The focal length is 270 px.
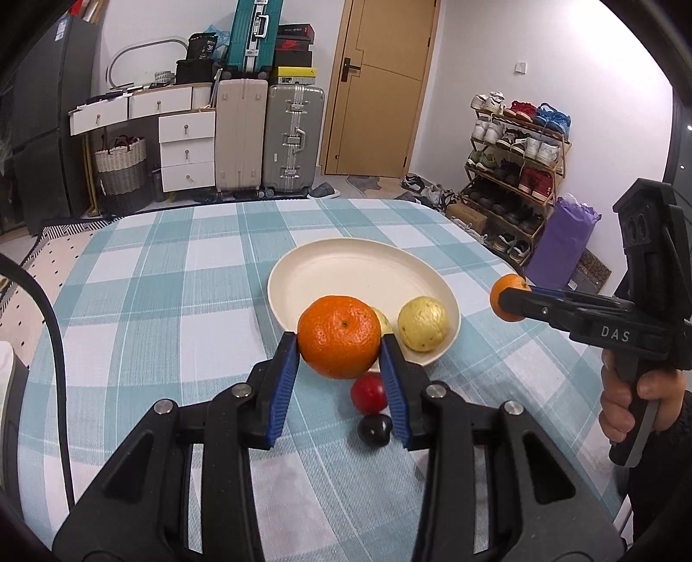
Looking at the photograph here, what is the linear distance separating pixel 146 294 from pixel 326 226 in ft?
1.093

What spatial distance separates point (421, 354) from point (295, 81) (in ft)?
6.291

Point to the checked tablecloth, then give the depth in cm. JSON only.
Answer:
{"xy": [173, 303], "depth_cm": 28.1}

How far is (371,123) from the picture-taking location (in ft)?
7.668

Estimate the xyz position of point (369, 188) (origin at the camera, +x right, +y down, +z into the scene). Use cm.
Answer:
(27.9, -76.3, 236.4)

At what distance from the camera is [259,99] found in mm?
1423

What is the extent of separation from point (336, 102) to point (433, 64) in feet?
4.029

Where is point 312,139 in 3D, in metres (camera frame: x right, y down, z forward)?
(-0.190, -0.933, 1.720)

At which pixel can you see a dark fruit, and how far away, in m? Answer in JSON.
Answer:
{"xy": [374, 428], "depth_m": 0.182}

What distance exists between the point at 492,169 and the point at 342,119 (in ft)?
4.660

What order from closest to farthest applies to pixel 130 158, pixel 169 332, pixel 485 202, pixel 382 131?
pixel 169 332, pixel 130 158, pixel 485 202, pixel 382 131

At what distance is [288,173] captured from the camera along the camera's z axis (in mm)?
1822

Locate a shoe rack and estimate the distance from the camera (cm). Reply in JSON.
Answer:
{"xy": [515, 173], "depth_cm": 156.3}

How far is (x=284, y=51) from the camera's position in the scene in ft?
4.377

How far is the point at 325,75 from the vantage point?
187.6 cm

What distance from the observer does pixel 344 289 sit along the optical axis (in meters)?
0.347

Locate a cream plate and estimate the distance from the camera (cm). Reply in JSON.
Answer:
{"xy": [346, 268], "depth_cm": 38.0}

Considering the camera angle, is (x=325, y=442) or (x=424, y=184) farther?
(x=424, y=184)

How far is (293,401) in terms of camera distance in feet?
0.710

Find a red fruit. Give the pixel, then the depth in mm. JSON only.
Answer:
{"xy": [369, 392], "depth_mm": 203}

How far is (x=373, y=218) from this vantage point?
0.558 metres

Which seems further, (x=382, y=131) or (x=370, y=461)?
(x=382, y=131)
